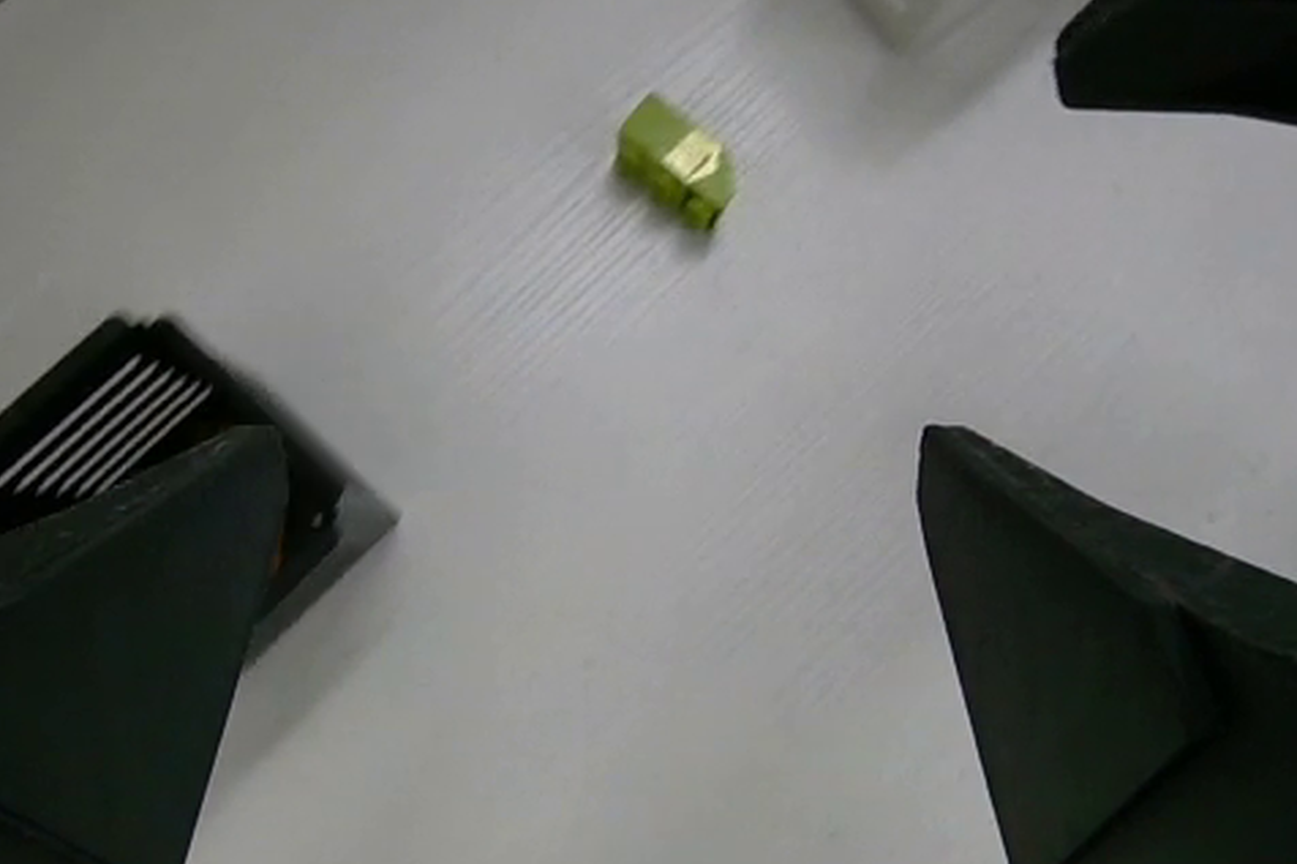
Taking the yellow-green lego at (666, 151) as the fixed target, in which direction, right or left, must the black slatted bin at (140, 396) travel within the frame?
Right
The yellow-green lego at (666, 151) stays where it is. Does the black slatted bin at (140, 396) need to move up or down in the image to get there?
Up
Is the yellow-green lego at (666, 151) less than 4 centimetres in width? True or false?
True
